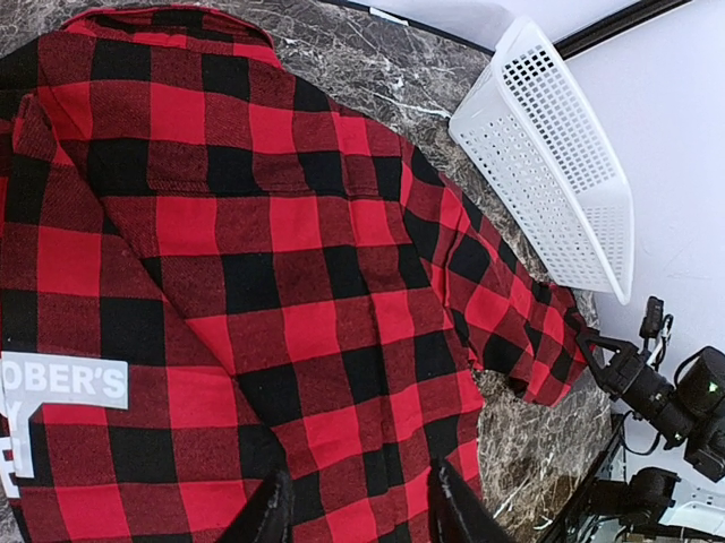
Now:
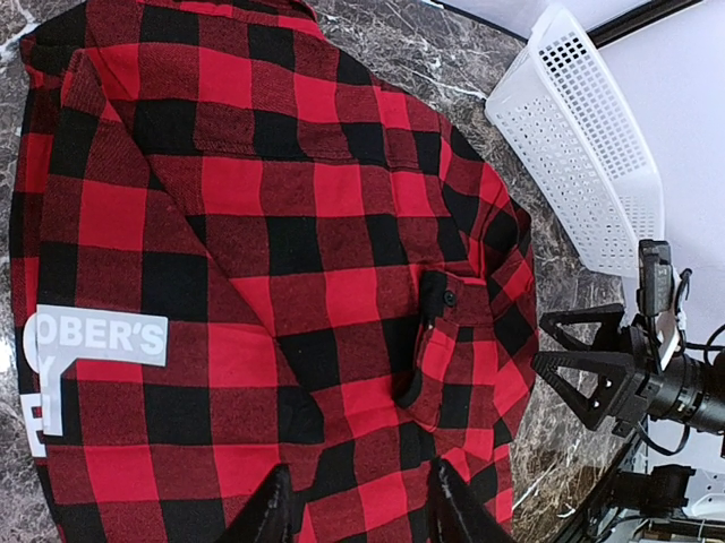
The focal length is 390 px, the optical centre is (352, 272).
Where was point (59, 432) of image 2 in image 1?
[30, 474]
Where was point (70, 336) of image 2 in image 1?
[35, 381]
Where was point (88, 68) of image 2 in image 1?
[38, 113]
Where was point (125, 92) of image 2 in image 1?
[78, 131]
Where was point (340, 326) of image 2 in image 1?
[300, 360]
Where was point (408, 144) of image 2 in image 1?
[368, 170]
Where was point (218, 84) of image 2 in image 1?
[170, 121]
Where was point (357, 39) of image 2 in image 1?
[316, 62]
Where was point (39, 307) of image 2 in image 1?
[3, 353]
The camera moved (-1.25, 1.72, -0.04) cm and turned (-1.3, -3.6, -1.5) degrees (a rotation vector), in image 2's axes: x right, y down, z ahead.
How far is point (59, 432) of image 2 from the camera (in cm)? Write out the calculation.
In image 1: (30, 474)
Lens distortion: too large to triangulate
Estimated depth ≈ 15.4 cm
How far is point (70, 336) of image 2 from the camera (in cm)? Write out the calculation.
In image 1: (35, 381)
Lens distortion: too large to triangulate
Estimated depth ≈ 16.7 cm
